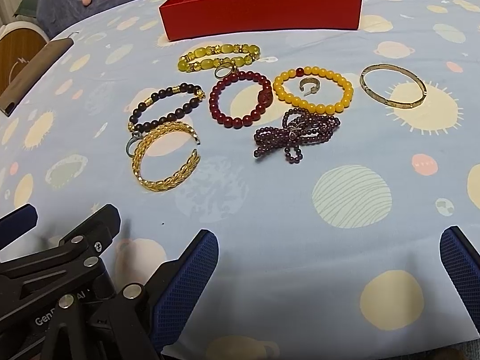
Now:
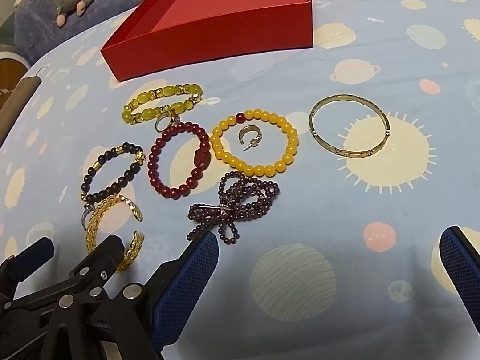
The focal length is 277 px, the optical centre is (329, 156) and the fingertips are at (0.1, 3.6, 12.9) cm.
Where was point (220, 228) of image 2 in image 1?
[286, 149]
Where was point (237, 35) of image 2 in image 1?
[290, 11]
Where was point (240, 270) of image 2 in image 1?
[302, 184]
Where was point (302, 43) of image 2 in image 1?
[348, 25]
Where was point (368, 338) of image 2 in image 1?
[422, 244]
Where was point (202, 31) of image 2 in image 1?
[262, 2]
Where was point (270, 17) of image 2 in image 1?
out of view
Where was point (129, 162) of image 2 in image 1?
[187, 98]
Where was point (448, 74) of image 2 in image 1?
[468, 61]
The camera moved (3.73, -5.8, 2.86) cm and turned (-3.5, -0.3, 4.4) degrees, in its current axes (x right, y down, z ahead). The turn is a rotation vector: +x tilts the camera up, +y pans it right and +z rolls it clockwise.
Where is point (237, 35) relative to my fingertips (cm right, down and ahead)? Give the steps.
In image 1: (290, 11)
Lens distortion: too large to triangulate
Estimated depth: about 23.2 cm
Right of the camera: about -8.7 cm
Down from the camera: about -11.4 cm
From the fingertips = (right, down, depth) - fingertips = (-8.7, -11.4, 23.2) - (0.1, 3.6, 12.9) = (-8.8, -15.0, 10.3) cm
Would closing now pinch that exact spot? no
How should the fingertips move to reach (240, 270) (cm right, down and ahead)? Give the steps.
In image 1: (302, 184)
Lens distortion: too large to triangulate
Estimated depth: about 14.6 cm
Right of the camera: about -5.2 cm
Down from the camera: about 6.7 cm
From the fingertips = (right, down, depth) - fingertips = (-5.2, 6.7, 14.6) - (0.1, 3.6, 12.9) = (-5.3, 3.1, 1.7) cm
Would closing now pinch that exact spot? no
